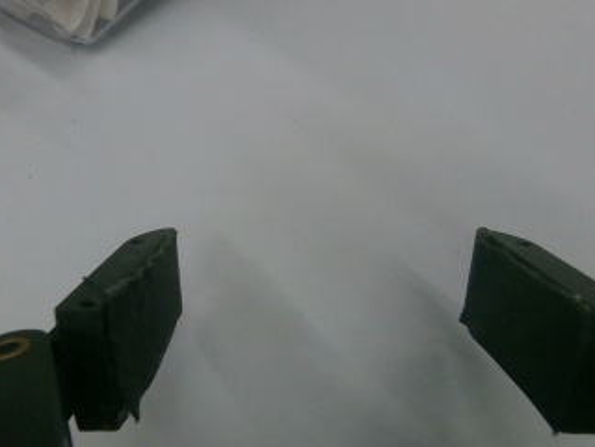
What's farther from the viewpoint: the point at (582,153) or the point at (521,291)?
Options: the point at (521,291) | the point at (582,153)
the point at (582,153)
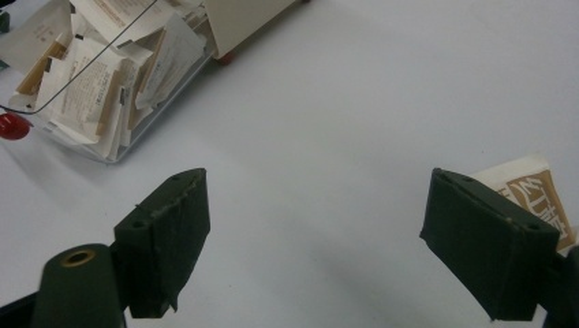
What's farther from the viewpoint: the point at (484,153) or the point at (317,306)?
Options: the point at (317,306) | the point at (484,153)
the point at (484,153)
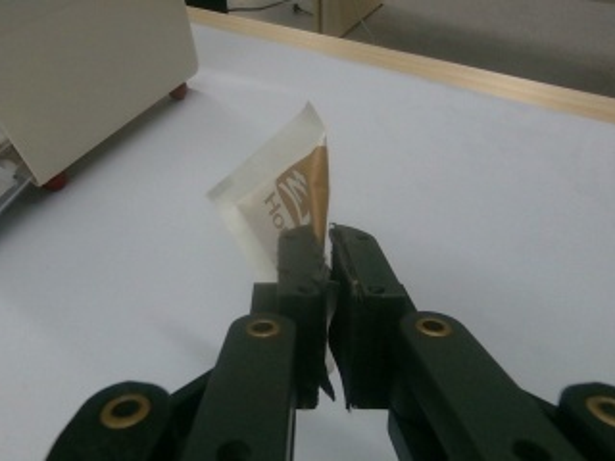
What's farther from the viewpoint: the point at (542,137) or the point at (268,60)?
Options: the point at (542,137) | the point at (268,60)
the point at (268,60)
